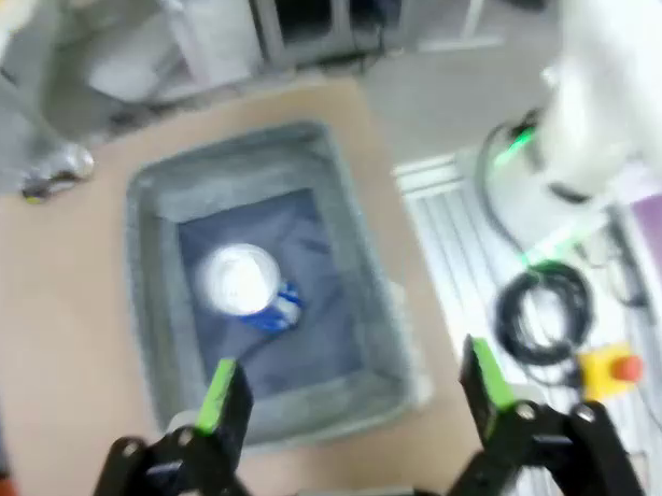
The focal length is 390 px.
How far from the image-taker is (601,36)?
25.2 centimetres

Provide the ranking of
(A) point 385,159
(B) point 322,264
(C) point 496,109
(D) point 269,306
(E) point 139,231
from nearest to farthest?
(D) point 269,306, (E) point 139,231, (B) point 322,264, (A) point 385,159, (C) point 496,109

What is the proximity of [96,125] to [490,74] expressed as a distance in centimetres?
188.3

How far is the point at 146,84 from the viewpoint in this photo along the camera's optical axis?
1.588 metres

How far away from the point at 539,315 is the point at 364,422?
1.167ft

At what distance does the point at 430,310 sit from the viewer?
1.285 ft

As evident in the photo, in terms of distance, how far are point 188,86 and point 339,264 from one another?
5.147ft

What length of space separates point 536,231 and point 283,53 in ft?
4.386

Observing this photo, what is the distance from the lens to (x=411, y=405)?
11.55 inches

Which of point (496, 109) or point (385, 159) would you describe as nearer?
point (385, 159)

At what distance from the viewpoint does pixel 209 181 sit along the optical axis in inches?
16.59

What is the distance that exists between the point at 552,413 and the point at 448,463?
0.311m

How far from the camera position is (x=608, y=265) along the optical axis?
51.4 centimetres

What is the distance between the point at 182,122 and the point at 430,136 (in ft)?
3.903

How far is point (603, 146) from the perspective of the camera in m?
0.326

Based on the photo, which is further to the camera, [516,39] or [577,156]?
[516,39]

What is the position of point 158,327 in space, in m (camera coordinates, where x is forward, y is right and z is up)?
(0.349, -0.167, -0.077)

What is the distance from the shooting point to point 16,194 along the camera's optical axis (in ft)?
1.514

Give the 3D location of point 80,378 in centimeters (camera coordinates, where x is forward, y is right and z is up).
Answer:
(37.8, -29.8, -15.3)

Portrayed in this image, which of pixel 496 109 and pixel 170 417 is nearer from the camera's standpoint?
pixel 170 417

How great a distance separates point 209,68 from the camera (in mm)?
1508

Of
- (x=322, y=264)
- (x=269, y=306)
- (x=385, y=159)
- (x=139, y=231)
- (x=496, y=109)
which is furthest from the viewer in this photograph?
(x=496, y=109)

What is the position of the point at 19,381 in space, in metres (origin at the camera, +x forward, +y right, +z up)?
(0.375, -0.412, -0.174)
